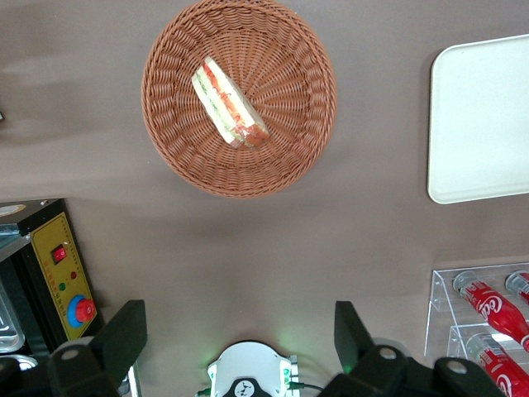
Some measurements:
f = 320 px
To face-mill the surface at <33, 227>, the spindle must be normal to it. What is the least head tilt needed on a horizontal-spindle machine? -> 4 degrees
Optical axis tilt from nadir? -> 20 degrees
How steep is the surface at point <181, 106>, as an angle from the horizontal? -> 3 degrees
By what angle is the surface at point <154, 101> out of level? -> 61 degrees
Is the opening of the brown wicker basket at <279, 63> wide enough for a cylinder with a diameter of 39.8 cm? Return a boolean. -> False
